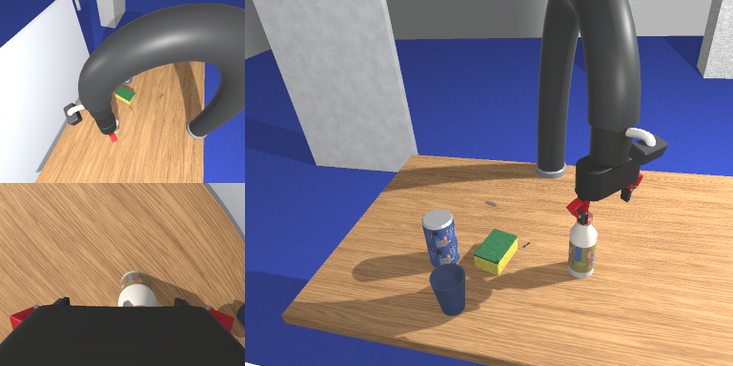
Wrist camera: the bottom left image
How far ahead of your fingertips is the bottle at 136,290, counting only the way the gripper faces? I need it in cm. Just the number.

6

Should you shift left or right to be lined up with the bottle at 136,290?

right

